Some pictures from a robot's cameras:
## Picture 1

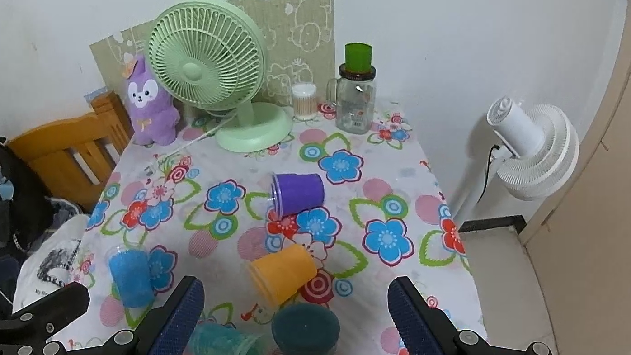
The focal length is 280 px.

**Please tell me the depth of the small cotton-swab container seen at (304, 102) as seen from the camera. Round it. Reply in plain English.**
58cm from the camera.

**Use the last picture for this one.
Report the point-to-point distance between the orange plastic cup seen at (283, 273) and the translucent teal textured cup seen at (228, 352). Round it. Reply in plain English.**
It's about 11cm.

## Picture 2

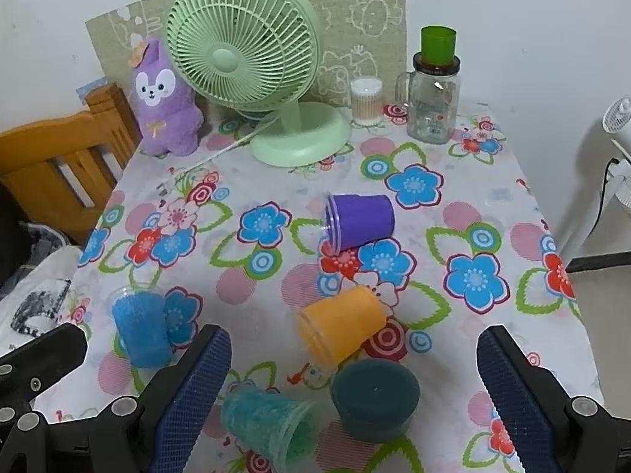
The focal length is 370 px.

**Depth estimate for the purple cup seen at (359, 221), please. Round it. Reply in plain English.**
About 42cm.

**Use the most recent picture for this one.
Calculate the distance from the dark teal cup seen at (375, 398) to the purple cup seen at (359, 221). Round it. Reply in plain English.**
~22cm

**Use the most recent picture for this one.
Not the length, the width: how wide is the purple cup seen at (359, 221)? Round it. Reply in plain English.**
Just about 6cm.

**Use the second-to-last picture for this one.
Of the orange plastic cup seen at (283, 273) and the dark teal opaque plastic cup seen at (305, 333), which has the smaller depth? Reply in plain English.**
the dark teal opaque plastic cup

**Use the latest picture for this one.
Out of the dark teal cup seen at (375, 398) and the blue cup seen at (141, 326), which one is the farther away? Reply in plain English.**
I think the blue cup.

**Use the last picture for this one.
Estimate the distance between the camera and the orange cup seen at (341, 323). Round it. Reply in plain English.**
It's about 34cm away.

